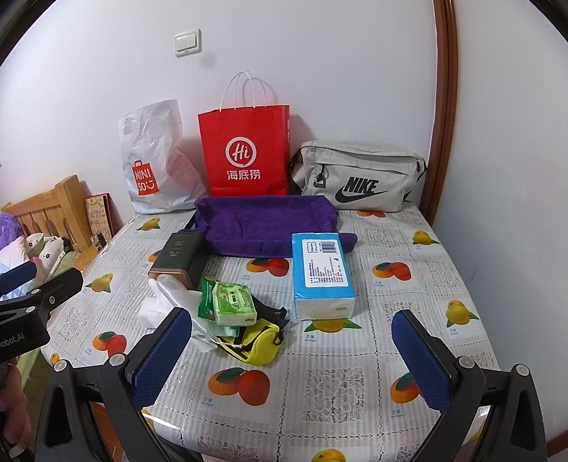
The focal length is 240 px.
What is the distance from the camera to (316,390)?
248 mm

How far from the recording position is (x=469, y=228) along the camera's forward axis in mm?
526

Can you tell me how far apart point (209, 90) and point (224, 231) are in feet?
1.481

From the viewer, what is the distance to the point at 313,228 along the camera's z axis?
21.84 inches

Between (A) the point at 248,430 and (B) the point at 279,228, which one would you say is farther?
(B) the point at 279,228

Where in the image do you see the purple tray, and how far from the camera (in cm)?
(264, 223), 58.1 cm

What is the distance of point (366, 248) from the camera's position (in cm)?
49.7

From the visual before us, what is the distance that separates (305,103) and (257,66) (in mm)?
187

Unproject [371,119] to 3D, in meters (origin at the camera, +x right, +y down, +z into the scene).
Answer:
(0.265, -0.347, 0.636)

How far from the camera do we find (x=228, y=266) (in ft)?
1.502

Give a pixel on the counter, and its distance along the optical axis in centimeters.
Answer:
(364,384), 24.9 centimeters

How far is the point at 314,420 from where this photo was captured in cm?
21.4

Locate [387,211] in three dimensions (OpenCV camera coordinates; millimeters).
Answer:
(297, -58, 630)

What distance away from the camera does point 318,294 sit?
12.70 inches

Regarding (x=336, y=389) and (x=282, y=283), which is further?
(x=282, y=283)

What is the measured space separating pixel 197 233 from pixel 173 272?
11.2 centimetres

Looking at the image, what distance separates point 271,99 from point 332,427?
2.503 feet

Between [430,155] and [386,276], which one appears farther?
[430,155]

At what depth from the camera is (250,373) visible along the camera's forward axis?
10.80 inches
